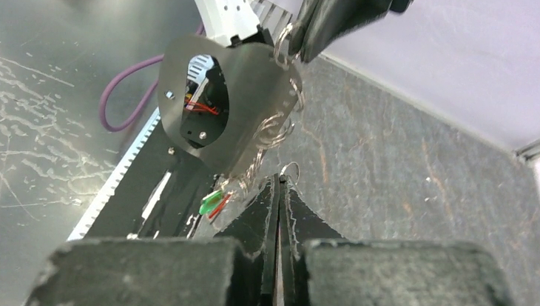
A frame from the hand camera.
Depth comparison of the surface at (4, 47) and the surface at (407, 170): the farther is the surface at (407, 170).
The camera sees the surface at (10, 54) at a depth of 18 inches.
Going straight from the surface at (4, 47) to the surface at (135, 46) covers 7 inches.
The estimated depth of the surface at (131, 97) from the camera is 19 inches.
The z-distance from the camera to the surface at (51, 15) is 20 inches.
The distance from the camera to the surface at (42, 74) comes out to 18 inches.
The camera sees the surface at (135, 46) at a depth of 21 inches.
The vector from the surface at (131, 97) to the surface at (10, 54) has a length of 7 inches.
